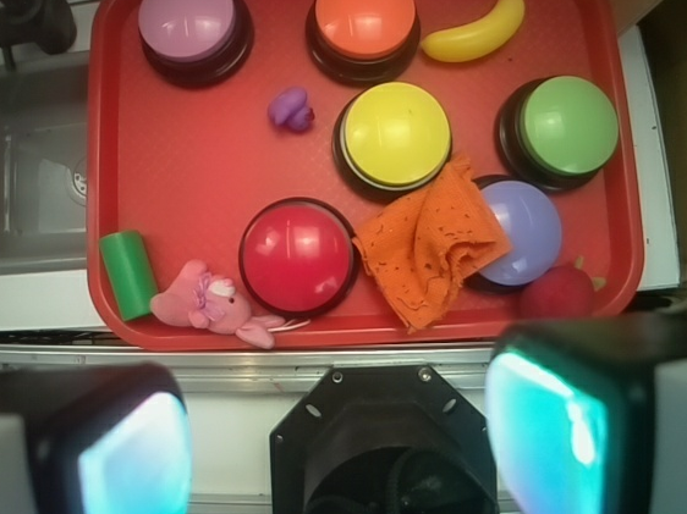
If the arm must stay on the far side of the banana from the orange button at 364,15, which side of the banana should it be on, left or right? Right
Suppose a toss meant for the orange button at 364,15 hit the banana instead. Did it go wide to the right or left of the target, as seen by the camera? Right
